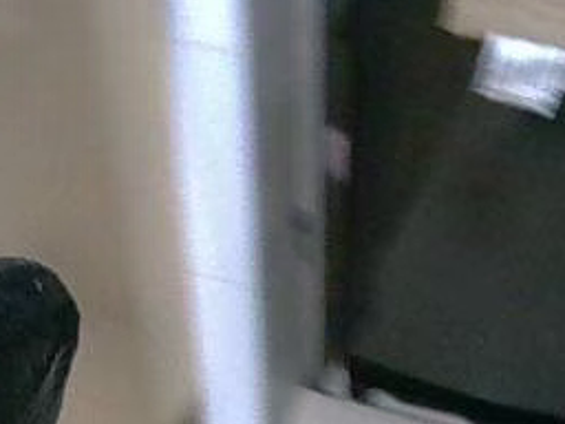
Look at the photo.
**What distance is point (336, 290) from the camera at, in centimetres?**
It's 114.6 centimetres away.

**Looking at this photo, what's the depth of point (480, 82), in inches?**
That's 36.3 inches.

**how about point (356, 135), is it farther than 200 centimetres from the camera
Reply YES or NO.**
NO

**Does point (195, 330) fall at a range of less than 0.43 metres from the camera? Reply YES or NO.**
NO

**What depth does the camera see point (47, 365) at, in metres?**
Roughly 0.092 metres from the viewpoint.

